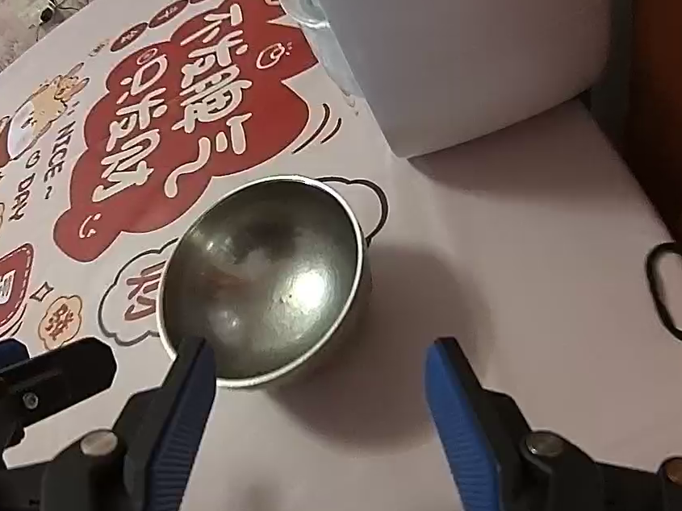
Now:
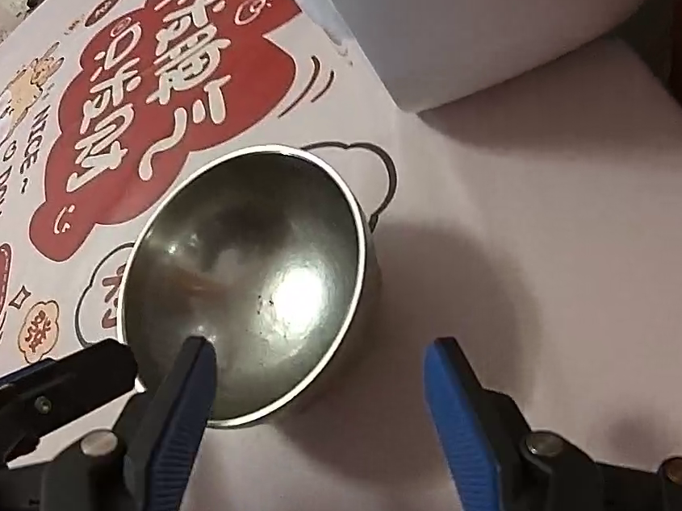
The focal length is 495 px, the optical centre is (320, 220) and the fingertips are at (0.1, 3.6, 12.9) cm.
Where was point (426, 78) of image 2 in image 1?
[417, 130]
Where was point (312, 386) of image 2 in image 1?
[309, 362]
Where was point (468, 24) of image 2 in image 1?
[453, 91]
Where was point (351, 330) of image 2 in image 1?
[345, 321]
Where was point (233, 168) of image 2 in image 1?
[262, 190]
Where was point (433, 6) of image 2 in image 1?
[425, 76]
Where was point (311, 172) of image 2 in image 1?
[325, 198]
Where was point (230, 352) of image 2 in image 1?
[247, 334]
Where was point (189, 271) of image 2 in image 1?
[220, 269]
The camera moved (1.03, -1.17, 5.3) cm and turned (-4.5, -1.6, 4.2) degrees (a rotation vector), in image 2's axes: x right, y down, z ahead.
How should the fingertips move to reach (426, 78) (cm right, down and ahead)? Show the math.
Match in image 1: (417, 130)
Lens distortion: small
Corrected for the turn = (417, 130) rotated by (4.5, 1.6, -4.2) degrees = (425, 81)
Parallax in y = 81 - 78 = 3 px, too small to triangulate
Estimated depth: about 19.6 cm
Right of the camera: about 4.4 cm
Down from the camera: about -5.9 cm
Offset = (right, down, depth) - fingertips = (4.4, -5.9, 19.6) - (0.1, 3.6, 12.9) = (4.3, -9.5, 6.7) cm
If I closed now, would that point be between the fingertips? no
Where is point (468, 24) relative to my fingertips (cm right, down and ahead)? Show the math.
Match in image 1: (453, 91)
Lens distortion: too large to triangulate
Estimated depth: about 17.3 cm
Right of the camera: about 5.7 cm
Down from the camera: about -7.5 cm
Offset = (right, down, depth) - fingertips = (5.7, -7.5, 17.3) - (0.1, 3.6, 12.9) = (5.6, -11.1, 4.4) cm
If I closed now, would that point be between the fingertips? no
